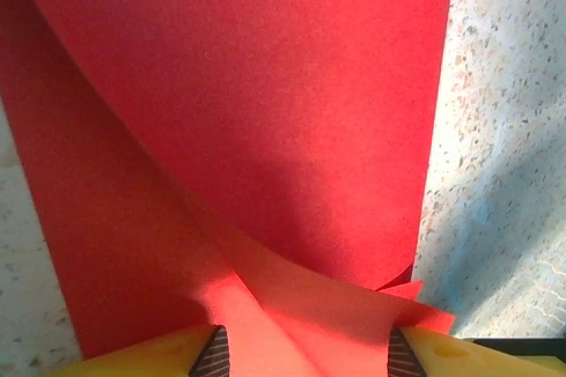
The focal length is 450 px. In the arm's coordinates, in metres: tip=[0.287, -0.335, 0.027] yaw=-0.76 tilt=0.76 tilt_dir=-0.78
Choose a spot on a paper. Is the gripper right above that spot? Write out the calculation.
Paper: pixel (256, 79)
Going straight down, the gripper lands at: (273, 318)
Offset right in the picture ~ 0.001 m
Offset up in the picture ~ 0.053 m
Picture right, in the arm's axes = (cos(yaw), sin(yaw)) = (cos(-0.76), sin(-0.76)) = (0.725, -0.689)
Picture up, in the arm's axes = (-sin(yaw), cos(yaw)) = (0.689, 0.725)
Move = offset right * picture right + offset up * picture up = 0.001 * (0.725, -0.689) + 0.053 * (0.689, 0.725) = (0.037, 0.038) m
New position = tip + move = (0.287, -0.335) + (0.037, 0.038) = (0.324, -0.297) m
Length of the move = sqrt(0.037**2 + 0.038**2) = 0.053 m
Lined up (within 0.02 m)? 0.053 >= 0.02, so no
